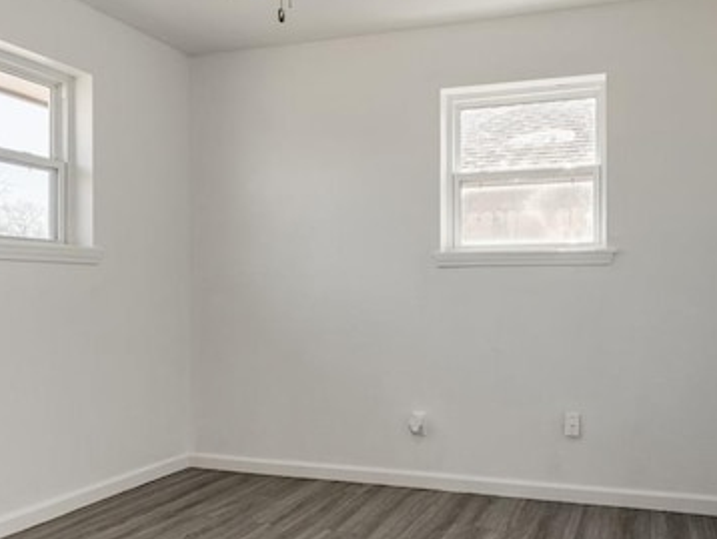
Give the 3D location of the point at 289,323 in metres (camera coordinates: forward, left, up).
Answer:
(4.18, 0.40, -0.32)

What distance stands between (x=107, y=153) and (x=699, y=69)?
309cm

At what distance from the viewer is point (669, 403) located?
333cm

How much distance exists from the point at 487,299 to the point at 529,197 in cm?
60

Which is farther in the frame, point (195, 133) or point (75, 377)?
point (195, 133)

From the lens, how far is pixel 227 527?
3.24 metres

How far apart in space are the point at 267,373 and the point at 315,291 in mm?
594

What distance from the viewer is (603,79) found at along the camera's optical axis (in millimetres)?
3505

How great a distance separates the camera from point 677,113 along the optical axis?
334 centimetres

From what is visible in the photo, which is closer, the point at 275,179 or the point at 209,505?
the point at 209,505

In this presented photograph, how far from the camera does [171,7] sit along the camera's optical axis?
145 inches

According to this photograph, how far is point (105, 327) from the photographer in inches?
150

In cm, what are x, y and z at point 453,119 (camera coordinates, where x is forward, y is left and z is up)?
(389, -55, 85)

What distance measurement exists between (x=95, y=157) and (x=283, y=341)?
1.45 metres

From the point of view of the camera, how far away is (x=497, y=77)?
12.1 ft

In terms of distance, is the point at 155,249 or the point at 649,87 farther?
the point at 155,249

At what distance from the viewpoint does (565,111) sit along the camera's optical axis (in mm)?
3657

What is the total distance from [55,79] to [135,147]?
0.54 meters

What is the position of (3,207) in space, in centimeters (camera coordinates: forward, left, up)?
(341, 167, 29)

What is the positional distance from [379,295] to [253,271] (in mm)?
840

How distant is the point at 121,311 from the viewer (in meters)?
3.92
